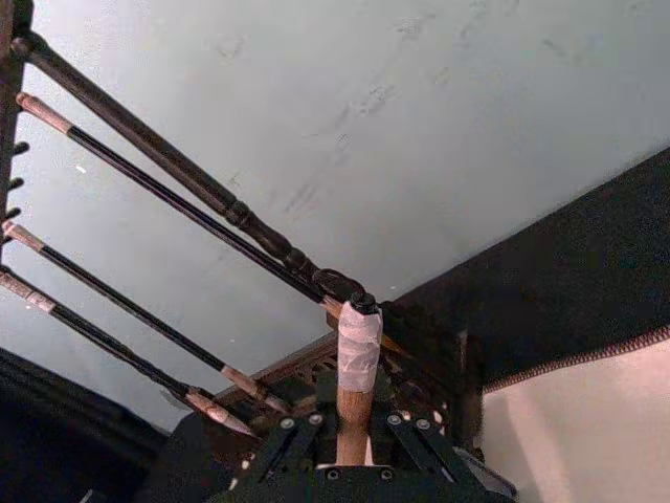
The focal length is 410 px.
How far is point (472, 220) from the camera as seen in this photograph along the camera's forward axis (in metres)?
0.378

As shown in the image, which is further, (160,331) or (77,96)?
(160,331)

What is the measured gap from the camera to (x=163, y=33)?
335mm

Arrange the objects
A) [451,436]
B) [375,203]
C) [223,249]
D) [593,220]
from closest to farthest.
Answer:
[451,436], [593,220], [375,203], [223,249]

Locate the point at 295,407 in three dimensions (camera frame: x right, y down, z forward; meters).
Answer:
(-0.031, 0.130, 0.345)

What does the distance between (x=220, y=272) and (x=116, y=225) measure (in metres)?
0.143

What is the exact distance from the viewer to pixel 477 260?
383mm

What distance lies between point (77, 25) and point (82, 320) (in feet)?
0.830

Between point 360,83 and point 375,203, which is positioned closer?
point 360,83

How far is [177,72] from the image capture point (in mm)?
356

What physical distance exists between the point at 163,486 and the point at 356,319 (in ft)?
2.585

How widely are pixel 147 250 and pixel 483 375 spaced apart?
17.34 inches

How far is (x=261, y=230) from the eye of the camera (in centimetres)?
22.5

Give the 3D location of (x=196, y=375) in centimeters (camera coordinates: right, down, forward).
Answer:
(-25.1, 22.8, 75.7)

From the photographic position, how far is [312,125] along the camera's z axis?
1.170ft

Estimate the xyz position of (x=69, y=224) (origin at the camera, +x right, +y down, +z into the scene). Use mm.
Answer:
(-350, -36, 545)

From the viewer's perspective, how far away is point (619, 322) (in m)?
0.233

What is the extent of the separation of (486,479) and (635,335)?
0.112 meters

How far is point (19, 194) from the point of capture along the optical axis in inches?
20.78

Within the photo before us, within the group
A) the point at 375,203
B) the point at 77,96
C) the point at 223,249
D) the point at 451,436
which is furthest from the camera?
the point at 223,249

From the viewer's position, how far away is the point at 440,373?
260mm

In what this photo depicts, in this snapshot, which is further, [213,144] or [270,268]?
[213,144]

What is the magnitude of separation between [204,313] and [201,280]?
7.8 centimetres
